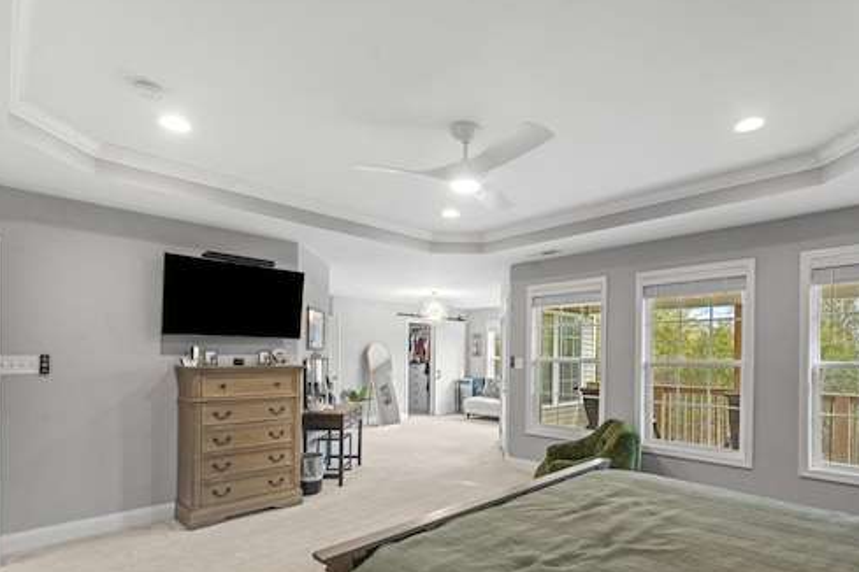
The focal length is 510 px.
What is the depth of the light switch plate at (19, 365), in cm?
333.2
